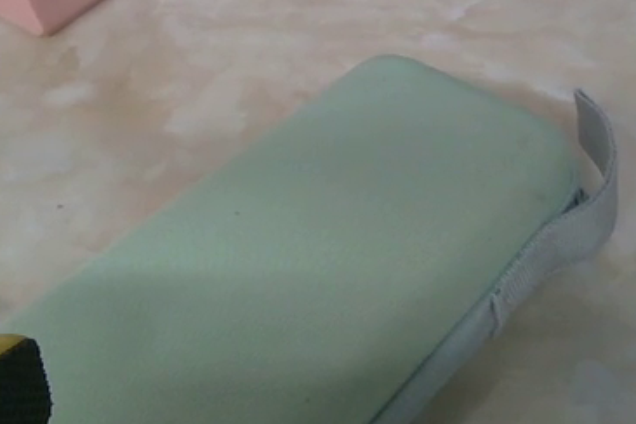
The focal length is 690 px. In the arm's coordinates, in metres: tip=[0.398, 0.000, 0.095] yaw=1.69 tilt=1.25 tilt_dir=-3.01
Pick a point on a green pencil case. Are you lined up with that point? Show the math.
Green pencil case: pixel (308, 315)
Going straight down, the gripper lands: below the image
Gap right in the image: about -0.017 m
Gap up in the image: about 0.035 m
Image right, in the arm's axes = (cos(yaw), sin(yaw)) = (cos(1.69), sin(1.69)) = (-0.119, 0.993)
Image up, in the arm's axes = (-sin(yaw), cos(yaw)) = (-0.993, -0.119)
Move = gap right * image right + gap up * image up = -0.017 * (-0.119, 0.993) + 0.035 * (-0.993, -0.119) = (-0.033, -0.021) m
New position = tip + move = (0.398, 0.000) + (-0.033, -0.021) = (0.365, -0.021) m
Length of the move = sqrt((-0.033)^2 + (-0.021)^2) = 0.039 m
Lined up (within 0.02 m)? 0.039 >= 0.02, so no
